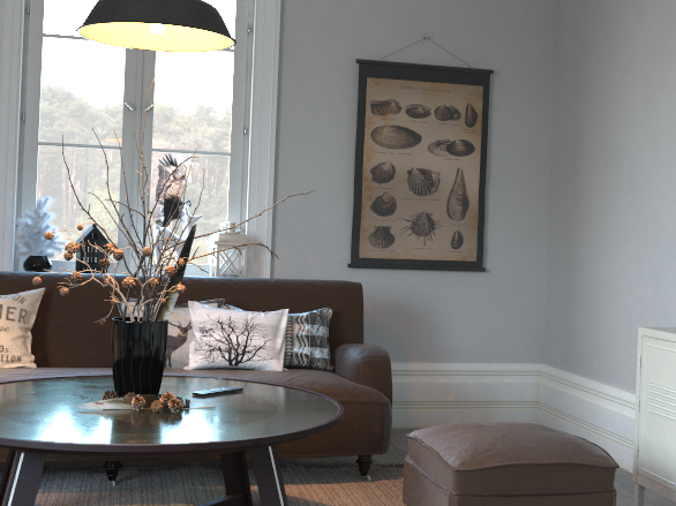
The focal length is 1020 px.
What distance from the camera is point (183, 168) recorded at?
17.9ft

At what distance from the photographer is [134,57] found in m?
5.37

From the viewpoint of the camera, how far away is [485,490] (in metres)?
3.02

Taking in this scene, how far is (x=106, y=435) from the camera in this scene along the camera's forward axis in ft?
9.24

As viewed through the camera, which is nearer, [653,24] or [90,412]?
[90,412]

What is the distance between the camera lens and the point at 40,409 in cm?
316

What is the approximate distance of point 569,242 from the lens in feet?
18.2

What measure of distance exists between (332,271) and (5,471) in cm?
241

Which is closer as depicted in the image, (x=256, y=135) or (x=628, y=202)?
(x=628, y=202)

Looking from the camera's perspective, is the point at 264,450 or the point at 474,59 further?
the point at 474,59

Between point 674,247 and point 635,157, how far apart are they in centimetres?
57

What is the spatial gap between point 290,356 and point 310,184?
3.95 feet

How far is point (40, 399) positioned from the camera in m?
3.34

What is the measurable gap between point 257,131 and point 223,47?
2021 millimetres

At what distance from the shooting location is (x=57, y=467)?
14.7 feet

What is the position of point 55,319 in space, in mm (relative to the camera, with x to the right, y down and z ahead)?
(-1267, 300, 4666)

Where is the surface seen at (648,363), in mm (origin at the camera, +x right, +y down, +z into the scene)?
(1119, 398, 3656)

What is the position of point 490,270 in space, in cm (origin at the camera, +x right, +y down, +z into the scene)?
(87, 10, 577)

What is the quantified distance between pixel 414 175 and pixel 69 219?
185 cm

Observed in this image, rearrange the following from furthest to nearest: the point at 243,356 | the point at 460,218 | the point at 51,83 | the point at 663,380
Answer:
1. the point at 460,218
2. the point at 51,83
3. the point at 243,356
4. the point at 663,380

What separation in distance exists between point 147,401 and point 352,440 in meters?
1.25

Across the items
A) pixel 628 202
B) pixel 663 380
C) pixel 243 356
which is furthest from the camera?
pixel 628 202

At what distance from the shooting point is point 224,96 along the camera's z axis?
548 centimetres
